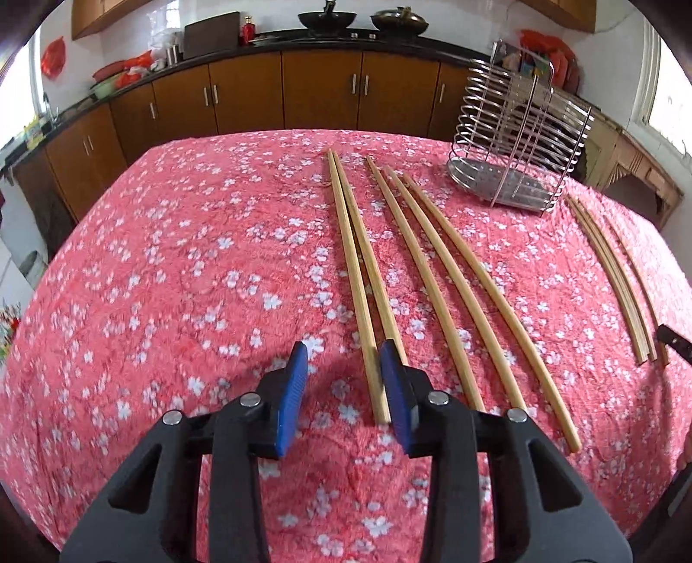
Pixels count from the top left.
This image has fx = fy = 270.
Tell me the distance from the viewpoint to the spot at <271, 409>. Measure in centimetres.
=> 7 centimetres
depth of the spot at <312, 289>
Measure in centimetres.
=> 15 centimetres
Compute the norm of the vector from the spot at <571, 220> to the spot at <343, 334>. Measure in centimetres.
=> 32 centimetres
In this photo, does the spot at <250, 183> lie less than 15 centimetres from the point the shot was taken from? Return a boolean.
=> False
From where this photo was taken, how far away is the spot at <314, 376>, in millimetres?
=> 121 millimetres
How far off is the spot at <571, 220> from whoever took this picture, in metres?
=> 0.24 metres
